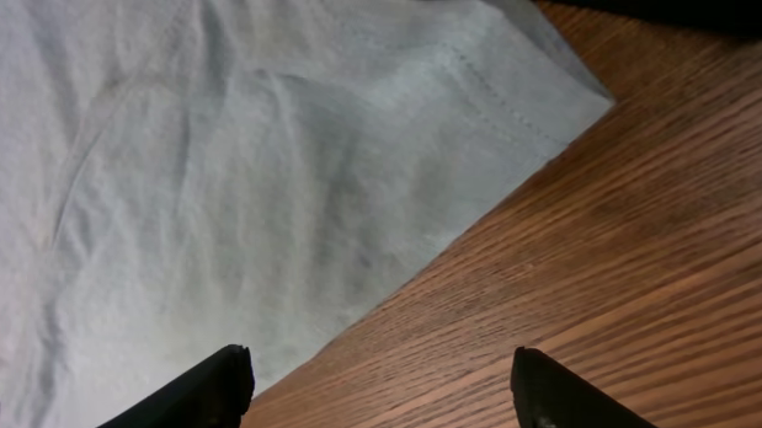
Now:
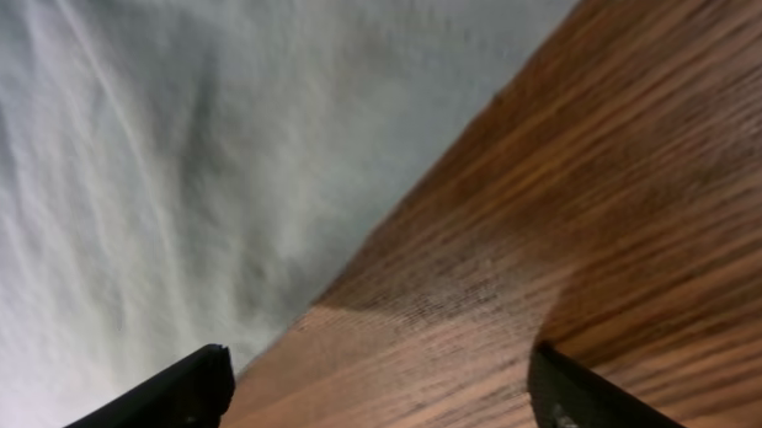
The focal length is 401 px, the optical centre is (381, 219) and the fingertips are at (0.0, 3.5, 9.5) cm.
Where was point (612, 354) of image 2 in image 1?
[611, 335]
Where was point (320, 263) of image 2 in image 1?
[415, 259]
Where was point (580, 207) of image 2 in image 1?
[596, 233]
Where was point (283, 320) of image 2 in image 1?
[377, 300]
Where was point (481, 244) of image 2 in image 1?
[527, 253]
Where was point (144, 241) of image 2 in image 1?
[278, 236]
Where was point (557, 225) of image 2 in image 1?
[579, 244]
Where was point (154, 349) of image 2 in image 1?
[261, 319]
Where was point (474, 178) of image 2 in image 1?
[527, 209]
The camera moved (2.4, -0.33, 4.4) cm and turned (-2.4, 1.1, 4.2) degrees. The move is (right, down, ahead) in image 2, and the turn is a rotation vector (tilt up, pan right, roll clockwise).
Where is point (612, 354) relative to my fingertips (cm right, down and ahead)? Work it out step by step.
In image 1: (611, 335)
Lens distortion: small
Corrected for the turn = (611, 335) rotated by (2.4, -1.1, -4.2) degrees = (606, 299)
Parallax in y = 299 - 354 = -55 px
Pixels from centre = 299 - 219 = 80 px
Depth = (focal length × move down - pixels from centre × move ahead) / parallax = (401 × (-0.33) - 80 × 4.4) / (-55) = (-132.33 - 352) / (-55) = -484.33 / (-55) = 8.8 cm
Right of the camera = (x - centre x) × depth / focal length = (612 - 381) × 8.8 / 401 = 5.1 cm
Down from the camera = (y - centre y) × depth / focal length = (354 - 219) × 8.8 / 401 = 3.0 cm
Offset = (right, down, depth) - fingertips = (5.1, 3.0, 8.8) - (0.0, 3.5, 9.5) = (5.1, -0.5, -0.7) cm
Between the fingers? no
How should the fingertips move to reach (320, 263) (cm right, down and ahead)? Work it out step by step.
In image 1: (415, 259)
Lens distortion: small
Corrected for the turn = (415, 259) rotated by (2.4, -1.1, -4.2) degrees = (409, 240)
Parallax in x = 409 - 320 = 89 px
Pixels from centre = 409 - 381 = 28 px
Depth = (focal length × move right - pixels from centre × move ahead) / parallax = (401 × 2.4 - 28 × 4.4) / 89 = (962.4 - 123.2) / 89 = 839.2 / 89 = 9.4 cm
Right of the camera = (x - centre x) × depth / focal length = (320 - 381) × 9.4 / 401 = -1.4 cm
Down from the camera = (y - centre y) × depth / focal length = (263 - 219) × 9.4 / 401 = 1.0 cm
Offset = (right, down, depth) - fingertips = (-1.4, 1.0, 9.4) - (0.0, 3.5, 9.5) = (-1.4, -2.5, -0.1) cm
Between the fingers? no
